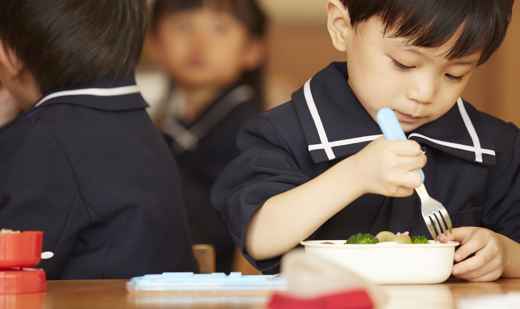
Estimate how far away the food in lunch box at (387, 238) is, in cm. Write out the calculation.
Edge pixels: (347, 239), (427, 238)
True size ~ 7.8 cm
Size in pixels = sqrt((427 - 347)**2 + (239 - 238)**2) = 80 px
Focal length ~ 1600 px
Distance = focal length * true size / size in pixels = 1600 * 7.8 / 80 = 156.0 cm
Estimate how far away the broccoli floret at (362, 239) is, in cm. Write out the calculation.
Edge pixels: (346, 240), (378, 240)
True size ~ 3.1 cm
Size in pixels = 378 - 346 = 32 px
Distance = focal length * true size / size in pixels = 1600 * 3.1 / 32 = 155.0 cm
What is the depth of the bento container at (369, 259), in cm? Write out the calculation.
Edge pixels: (300, 244), (459, 244)
True size ~ 15.2 cm
Size in pixels = 459 - 300 = 159 px
Distance = focal length * true size / size in pixels = 1600 * 15.2 / 159 = 153.0 cm
